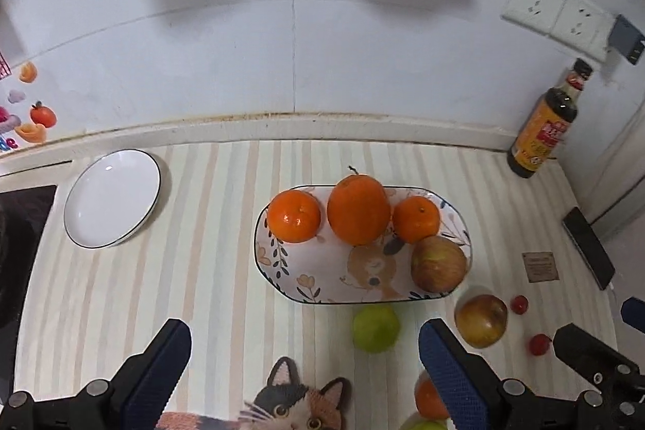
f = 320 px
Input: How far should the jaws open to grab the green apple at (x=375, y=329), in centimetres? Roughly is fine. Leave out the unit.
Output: 5
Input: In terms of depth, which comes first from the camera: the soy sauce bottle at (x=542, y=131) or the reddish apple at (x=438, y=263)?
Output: reddish apple
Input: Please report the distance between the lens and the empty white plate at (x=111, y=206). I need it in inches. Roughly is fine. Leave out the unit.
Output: 17
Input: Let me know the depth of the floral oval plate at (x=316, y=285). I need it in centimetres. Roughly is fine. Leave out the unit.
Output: 37
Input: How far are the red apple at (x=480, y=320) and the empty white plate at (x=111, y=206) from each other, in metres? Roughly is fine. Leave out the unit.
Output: 0.52
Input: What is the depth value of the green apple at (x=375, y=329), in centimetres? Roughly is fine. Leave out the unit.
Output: 30
